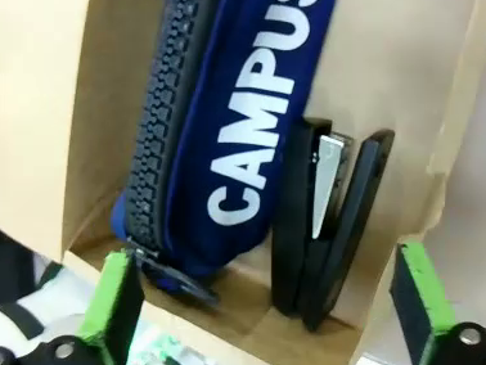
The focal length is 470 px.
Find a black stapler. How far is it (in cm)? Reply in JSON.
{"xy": [318, 238], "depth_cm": 24.6}
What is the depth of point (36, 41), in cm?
25.6
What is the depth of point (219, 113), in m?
0.224
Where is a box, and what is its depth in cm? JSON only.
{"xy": [54, 22], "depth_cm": 24.5}
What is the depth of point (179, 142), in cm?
21.1
